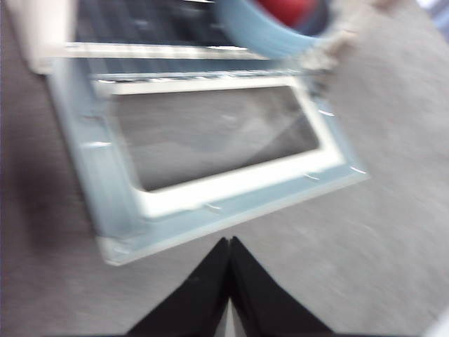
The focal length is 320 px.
Along the line the hand is pointing, how far ahead of the fingertips does the blue bowl at (250, 26) lie? (Unit: centimeters) Digits only. 23.6
left or right of the gripper, the blue bowl at (250, 26)? right
Vertically, in the tool's frame, how far is it from the tool tip's line to the blue bowl at (250, 26)? (Unit: centimeters) Digits only. Positive means down. -9.2
